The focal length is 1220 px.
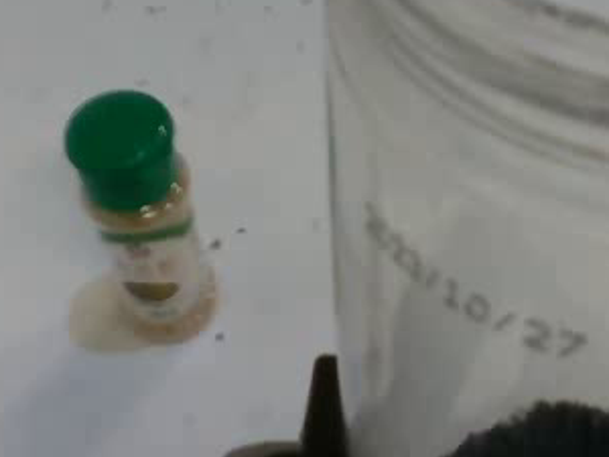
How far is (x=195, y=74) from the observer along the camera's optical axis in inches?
21.73

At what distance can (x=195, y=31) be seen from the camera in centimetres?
57.0

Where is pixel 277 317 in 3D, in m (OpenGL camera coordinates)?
(-0.010, -0.034, -0.465)

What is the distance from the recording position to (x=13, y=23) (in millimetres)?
588

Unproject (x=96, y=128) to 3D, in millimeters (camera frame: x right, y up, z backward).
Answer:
(-68, 32, -398)

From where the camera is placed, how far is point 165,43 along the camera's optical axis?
0.567 metres

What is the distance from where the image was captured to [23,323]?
47.8 cm

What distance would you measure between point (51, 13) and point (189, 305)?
20.7cm

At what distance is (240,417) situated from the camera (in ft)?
1.448

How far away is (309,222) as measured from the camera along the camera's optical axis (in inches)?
19.37

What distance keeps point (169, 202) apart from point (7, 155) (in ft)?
0.501

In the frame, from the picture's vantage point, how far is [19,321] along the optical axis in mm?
479

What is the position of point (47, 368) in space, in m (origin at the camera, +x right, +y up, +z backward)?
(-0.097, -0.053, -0.464)

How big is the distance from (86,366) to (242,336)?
6.0 centimetres

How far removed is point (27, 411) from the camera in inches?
17.86
